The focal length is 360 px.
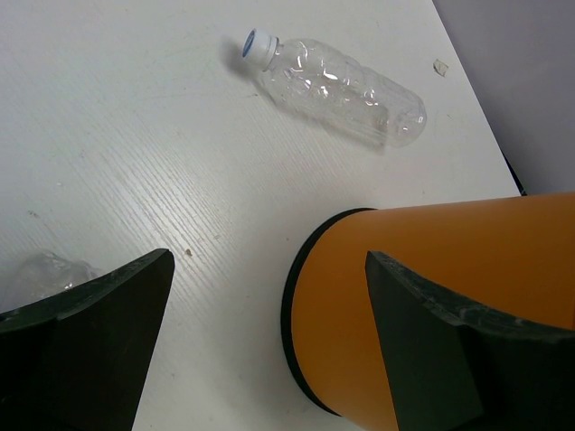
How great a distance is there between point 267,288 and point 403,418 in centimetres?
24.3

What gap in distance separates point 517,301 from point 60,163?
1.023 ft

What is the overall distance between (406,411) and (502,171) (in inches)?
22.38

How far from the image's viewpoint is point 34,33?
10.33 inches

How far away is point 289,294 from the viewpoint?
0.35 m

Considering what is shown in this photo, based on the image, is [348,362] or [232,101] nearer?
[348,362]

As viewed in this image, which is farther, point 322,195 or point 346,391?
point 322,195

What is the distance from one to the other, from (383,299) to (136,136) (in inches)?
9.83

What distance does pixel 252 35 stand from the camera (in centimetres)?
31.3

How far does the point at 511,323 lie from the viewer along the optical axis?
0.07 meters

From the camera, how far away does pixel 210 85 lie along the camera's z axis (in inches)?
12.98

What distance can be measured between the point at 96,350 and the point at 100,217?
21.3 centimetres

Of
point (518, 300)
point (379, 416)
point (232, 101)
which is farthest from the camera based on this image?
point (232, 101)

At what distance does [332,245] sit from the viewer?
334 mm

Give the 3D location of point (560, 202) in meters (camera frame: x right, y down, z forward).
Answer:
(0.150, -0.007, 0.196)

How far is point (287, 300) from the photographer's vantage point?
1.145ft

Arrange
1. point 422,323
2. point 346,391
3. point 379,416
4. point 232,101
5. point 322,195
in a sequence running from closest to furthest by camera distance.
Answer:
1. point 422,323
2. point 379,416
3. point 346,391
4. point 232,101
5. point 322,195

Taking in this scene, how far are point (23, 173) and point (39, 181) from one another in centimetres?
1.1

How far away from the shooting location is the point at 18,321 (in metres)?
0.07

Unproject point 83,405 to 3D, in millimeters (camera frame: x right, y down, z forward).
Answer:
(-49, 46, 84)

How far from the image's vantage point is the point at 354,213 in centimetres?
39.0

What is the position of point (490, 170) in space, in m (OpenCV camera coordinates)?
(0.314, -0.070, 0.551)

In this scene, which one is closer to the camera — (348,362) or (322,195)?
(348,362)
